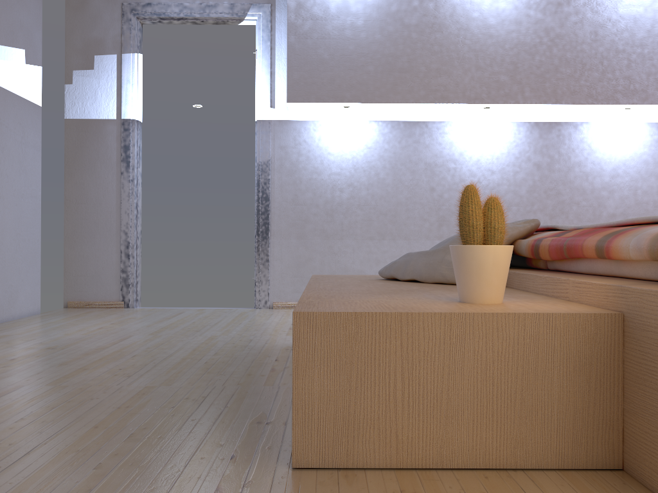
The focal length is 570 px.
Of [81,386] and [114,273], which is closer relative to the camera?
[81,386]

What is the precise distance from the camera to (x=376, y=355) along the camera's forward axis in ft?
3.62

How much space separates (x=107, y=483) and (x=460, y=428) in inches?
26.2

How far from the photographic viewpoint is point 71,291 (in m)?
3.94

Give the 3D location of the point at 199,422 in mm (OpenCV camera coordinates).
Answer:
(-317, 431, 1397)

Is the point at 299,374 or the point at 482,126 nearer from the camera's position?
the point at 299,374

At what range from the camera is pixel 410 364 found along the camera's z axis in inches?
43.5

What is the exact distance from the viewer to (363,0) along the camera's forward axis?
12.2ft

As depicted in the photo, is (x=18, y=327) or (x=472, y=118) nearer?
(x=18, y=327)

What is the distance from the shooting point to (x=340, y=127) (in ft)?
12.9

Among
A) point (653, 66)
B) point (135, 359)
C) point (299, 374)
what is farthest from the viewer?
point (653, 66)

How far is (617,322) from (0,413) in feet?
4.83

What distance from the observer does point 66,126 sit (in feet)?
12.9

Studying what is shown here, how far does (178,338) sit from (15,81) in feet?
6.19

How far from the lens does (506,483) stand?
3.42ft

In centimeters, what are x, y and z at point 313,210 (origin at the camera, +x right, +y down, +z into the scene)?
(-11, -25, 395)

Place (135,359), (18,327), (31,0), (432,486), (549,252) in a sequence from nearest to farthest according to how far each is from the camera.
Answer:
(432,486) → (549,252) → (135,359) → (18,327) → (31,0)

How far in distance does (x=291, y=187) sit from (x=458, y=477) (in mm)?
3043

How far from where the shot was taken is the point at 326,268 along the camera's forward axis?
394 centimetres

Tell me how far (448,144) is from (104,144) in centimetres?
238

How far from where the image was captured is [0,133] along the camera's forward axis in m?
3.15

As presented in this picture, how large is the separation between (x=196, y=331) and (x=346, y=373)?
1929mm

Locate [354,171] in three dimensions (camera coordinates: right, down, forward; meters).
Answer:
(0.18, -0.52, 3.95)
